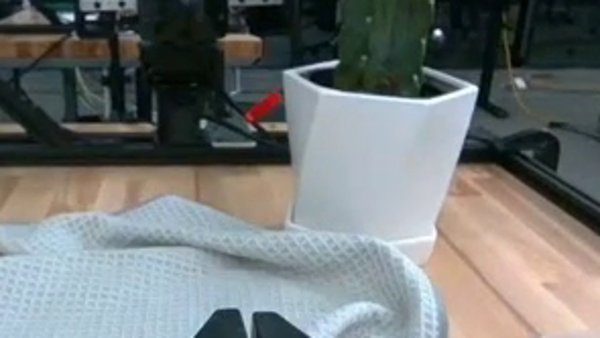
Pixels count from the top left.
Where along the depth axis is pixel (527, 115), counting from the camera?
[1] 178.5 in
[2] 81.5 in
[1] 178.5 in
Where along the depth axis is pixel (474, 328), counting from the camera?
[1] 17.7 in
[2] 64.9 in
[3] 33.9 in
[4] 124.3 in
[1] 17.7 in
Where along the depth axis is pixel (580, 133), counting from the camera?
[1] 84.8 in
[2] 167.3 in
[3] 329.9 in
[2] 167.3 in
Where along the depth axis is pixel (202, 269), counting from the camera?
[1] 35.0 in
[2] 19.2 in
[2] 19.2 in
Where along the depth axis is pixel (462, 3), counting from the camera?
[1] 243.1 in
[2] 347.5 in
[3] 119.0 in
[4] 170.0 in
[4] 170.0 in
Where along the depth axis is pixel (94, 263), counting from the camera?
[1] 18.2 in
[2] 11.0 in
[1] 18.2 in
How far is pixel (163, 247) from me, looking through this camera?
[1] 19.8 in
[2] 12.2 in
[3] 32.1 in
[1] 19.8 in
